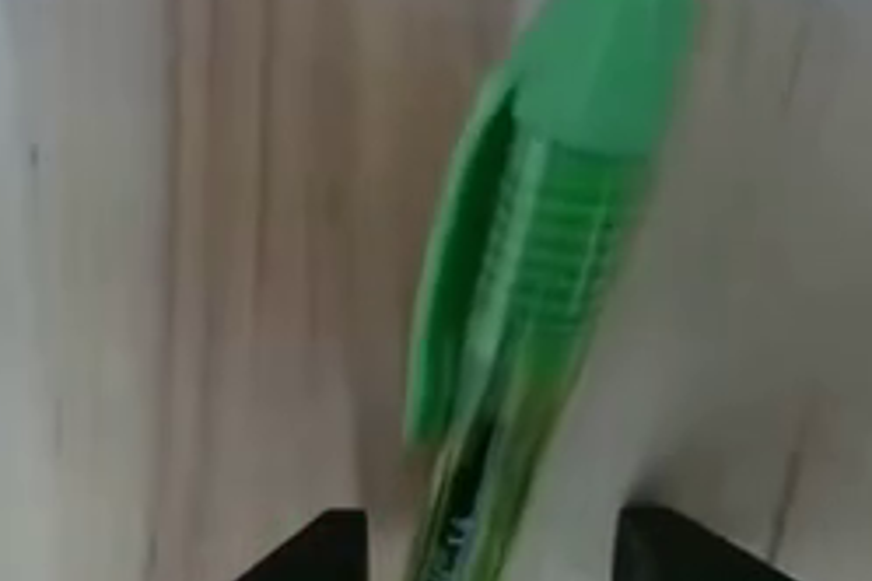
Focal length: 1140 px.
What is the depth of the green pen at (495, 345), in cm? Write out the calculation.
True size: about 1.5 cm
Edge pixels: (411, 318), (574, 371)
Size in the image = sqrt((574 - 411)^2 + (371 - 318)^2) = 171 px
Distance from the camera = focal length * true size / size in the image = 1140 * 1.5 / 171 = 10.0 cm
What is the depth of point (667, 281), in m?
0.10
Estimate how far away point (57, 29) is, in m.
0.10
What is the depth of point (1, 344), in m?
0.11
